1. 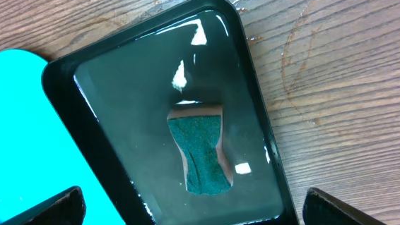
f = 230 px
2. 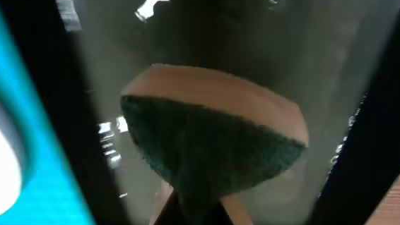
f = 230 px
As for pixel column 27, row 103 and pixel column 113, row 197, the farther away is pixel column 113, row 197.
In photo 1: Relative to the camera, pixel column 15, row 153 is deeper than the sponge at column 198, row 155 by 51 millimeters.
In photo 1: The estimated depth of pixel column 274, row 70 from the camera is 224 millimeters.
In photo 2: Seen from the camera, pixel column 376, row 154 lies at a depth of 140 millimeters.
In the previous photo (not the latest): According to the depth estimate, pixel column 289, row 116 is 240 millimeters from the camera.
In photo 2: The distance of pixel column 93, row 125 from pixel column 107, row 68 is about 46 millimeters.
